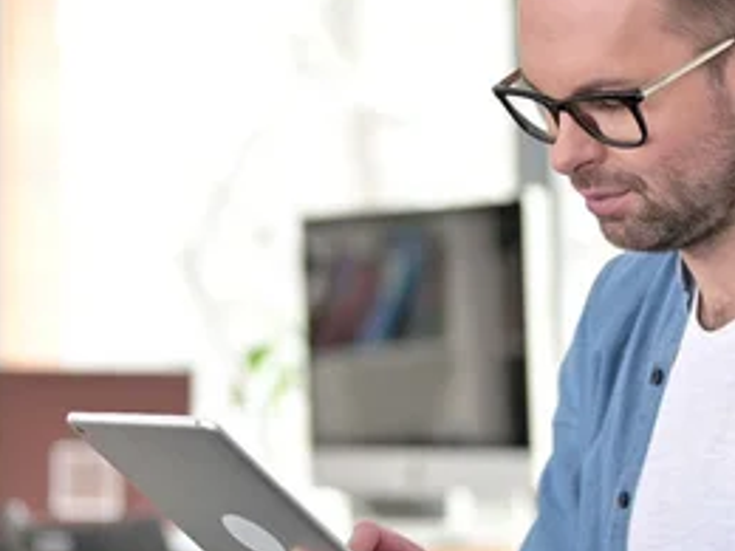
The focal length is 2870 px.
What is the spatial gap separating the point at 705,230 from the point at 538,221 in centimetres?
334

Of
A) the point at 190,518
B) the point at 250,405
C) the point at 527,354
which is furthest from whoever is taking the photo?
the point at 250,405

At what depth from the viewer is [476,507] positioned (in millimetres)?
5749

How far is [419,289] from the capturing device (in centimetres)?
544

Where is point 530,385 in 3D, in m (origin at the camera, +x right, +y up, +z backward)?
(0.30, -0.20, -5.24)

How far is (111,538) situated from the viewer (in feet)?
17.0

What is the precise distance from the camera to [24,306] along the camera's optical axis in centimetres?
819

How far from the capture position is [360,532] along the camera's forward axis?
2092mm

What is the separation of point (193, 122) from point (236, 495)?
5.77 meters

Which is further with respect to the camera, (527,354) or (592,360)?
(527,354)

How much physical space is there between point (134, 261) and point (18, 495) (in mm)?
1954

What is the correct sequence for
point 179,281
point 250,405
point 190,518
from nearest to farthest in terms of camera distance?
point 190,518 < point 250,405 < point 179,281

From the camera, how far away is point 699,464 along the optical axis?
6.87 feet

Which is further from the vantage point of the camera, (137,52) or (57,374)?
(137,52)

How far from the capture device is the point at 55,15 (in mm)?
8104

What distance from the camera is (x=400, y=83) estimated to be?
683cm

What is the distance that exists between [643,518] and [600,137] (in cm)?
31

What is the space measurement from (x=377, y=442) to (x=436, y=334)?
0.87 feet

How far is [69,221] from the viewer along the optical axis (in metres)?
8.05

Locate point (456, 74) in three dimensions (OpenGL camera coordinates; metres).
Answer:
(0.21, 0.46, -6.65)

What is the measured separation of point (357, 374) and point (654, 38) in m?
3.63

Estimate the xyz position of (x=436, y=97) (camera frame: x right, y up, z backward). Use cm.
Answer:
(16, 42, -672)

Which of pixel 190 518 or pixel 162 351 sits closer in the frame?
pixel 190 518
